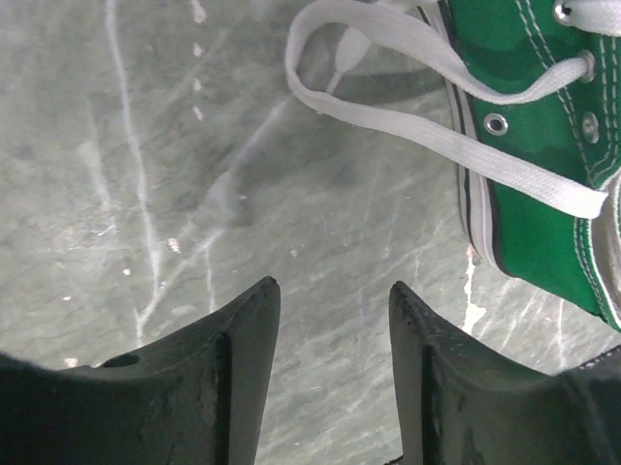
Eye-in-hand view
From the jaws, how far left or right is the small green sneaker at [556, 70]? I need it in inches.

2.5 inches to the right.

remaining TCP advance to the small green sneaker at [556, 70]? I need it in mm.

31 millimetres.

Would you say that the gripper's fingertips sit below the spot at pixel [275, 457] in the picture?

No.

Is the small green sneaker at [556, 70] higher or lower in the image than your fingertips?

Higher.

